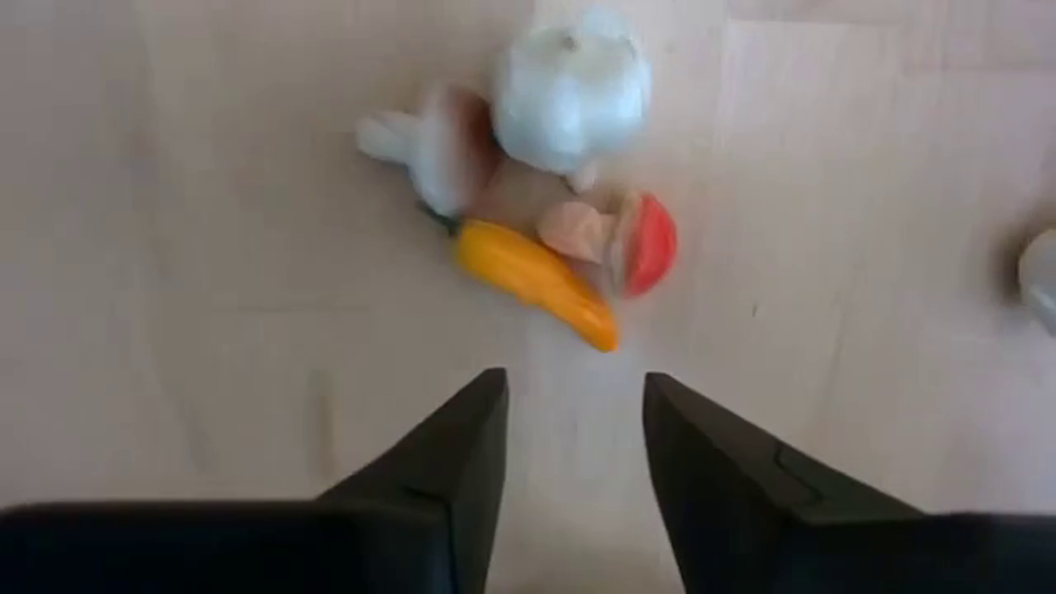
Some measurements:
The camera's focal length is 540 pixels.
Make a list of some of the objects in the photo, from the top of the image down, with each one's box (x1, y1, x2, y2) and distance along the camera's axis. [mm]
- white garlic bulb: [492, 8, 652, 175], 101 mm
- red mushroom: [538, 191, 676, 297], 122 mm
- orange chili pepper: [455, 219, 619, 351], 127 mm

